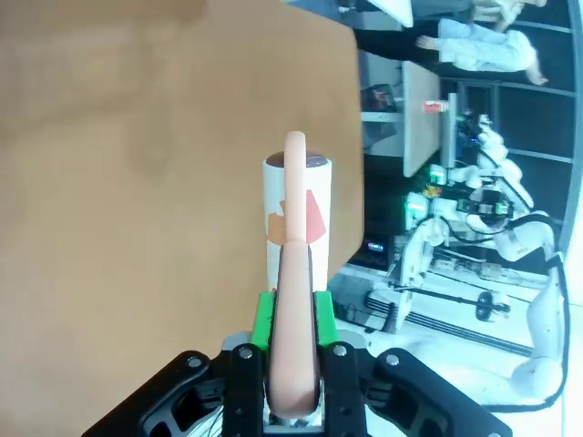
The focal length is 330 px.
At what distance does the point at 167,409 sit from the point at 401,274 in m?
1.879

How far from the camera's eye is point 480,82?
3530mm

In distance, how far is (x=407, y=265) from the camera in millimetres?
1861

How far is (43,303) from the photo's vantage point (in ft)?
0.796

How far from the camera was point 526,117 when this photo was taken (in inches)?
129.78

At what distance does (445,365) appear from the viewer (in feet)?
2.222

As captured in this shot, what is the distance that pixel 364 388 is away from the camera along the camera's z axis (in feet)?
0.323

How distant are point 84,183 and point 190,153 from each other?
0.140 metres

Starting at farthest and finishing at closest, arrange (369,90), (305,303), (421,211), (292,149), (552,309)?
1. (369,90)
2. (421,211)
3. (552,309)
4. (292,149)
5. (305,303)

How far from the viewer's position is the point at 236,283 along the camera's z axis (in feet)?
1.593

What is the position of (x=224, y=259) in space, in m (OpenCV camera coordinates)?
(-0.093, 0.051, 0.458)

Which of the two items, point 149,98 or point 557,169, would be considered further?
point 557,169

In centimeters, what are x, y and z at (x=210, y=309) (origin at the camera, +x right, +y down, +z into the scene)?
(-11.2, 12.0, 44.4)

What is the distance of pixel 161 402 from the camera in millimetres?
81

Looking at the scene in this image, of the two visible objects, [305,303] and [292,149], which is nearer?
[305,303]

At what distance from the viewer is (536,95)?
10.165ft

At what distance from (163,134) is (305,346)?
1.010 ft

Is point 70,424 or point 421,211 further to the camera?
point 421,211

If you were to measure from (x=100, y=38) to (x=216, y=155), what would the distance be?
0.210 meters

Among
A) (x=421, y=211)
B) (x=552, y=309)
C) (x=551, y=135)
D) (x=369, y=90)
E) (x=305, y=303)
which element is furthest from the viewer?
(x=551, y=135)

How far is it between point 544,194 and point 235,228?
15.017 ft

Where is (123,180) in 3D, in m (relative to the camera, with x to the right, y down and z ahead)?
(-0.171, -0.044, 0.306)

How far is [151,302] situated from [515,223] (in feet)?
2.810
